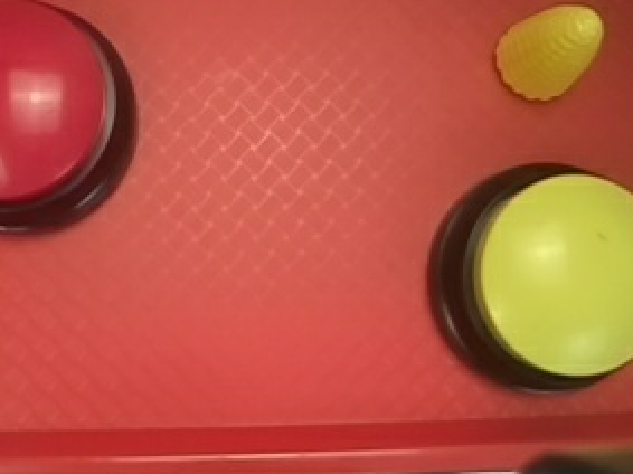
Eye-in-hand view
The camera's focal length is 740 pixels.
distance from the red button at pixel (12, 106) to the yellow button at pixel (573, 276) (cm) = 19.2
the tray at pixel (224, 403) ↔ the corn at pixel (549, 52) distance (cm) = 17.2
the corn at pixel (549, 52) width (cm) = 4.0
